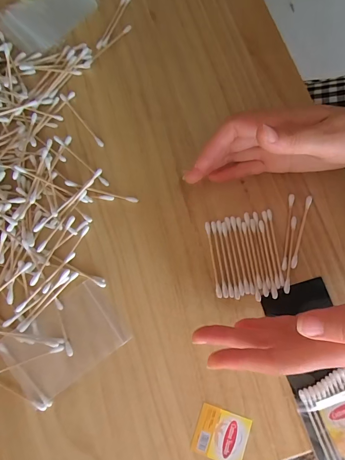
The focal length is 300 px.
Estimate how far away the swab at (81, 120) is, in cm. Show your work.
Opposite edges: (61, 93), (103, 145)
Physical size ≈ 6.9 cm
Apparent size = √((103 - 61)² + (145 - 93)²) = 67 px
Distance from the camera = focal length × physical size / apparent size = 300 × 6.9 / 67 = 30.9 cm
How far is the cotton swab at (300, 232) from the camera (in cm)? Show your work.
Opposite edges: (310, 195), (292, 269)
Physical size ≈ 7.0 cm
Apparent size = √((310 - 292)² + (269 - 195)²) = 76 px
Distance from the camera = focal length × physical size / apparent size = 300 × 7.0 / 76 = 27.6 cm
